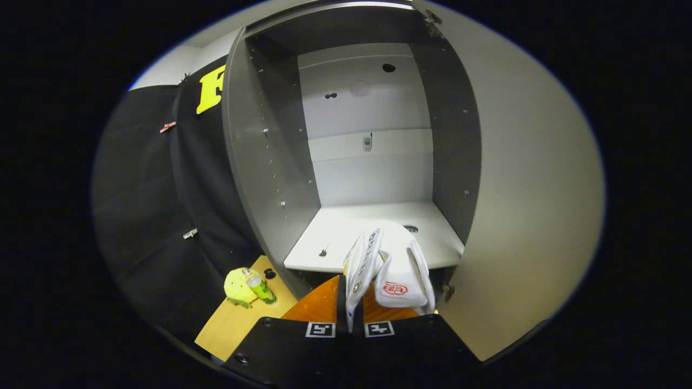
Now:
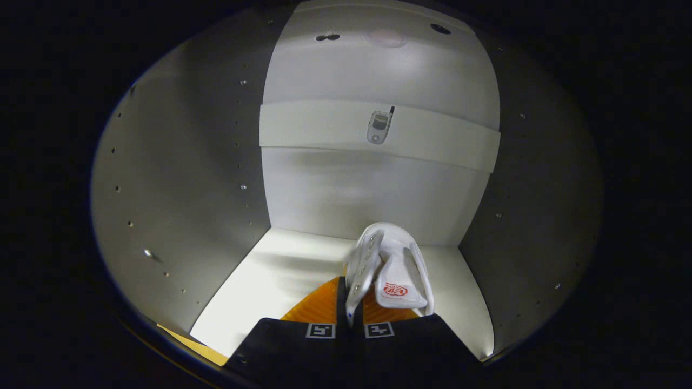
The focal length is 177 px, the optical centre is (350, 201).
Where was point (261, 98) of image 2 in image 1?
[306, 135]
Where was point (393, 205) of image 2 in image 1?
[383, 179]
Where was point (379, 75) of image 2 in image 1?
[361, 119]
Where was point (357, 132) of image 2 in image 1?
[357, 148]
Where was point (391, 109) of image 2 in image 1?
[370, 134]
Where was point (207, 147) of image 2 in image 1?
[295, 162]
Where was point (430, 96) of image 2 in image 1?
[386, 124]
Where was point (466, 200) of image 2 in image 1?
[423, 170]
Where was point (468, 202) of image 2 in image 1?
[425, 171]
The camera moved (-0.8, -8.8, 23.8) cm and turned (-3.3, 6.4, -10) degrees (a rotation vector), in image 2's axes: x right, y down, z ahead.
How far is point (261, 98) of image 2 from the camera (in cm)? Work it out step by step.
In image 1: (306, 135)
Lens distortion: too large to triangulate
Depth ≈ 17.9 cm
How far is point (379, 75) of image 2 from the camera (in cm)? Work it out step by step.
In image 1: (361, 119)
Lens distortion: too large to triangulate
Depth ≈ 15.3 cm
